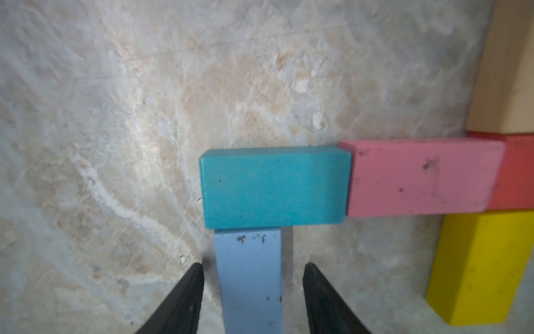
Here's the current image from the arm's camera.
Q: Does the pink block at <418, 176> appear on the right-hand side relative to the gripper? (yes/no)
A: Yes
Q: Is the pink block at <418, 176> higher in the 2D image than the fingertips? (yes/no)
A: Yes
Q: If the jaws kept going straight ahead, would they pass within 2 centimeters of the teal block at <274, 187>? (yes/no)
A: No
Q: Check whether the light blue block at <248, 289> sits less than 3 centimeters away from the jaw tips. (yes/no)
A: Yes
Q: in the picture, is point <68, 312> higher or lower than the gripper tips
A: Lower
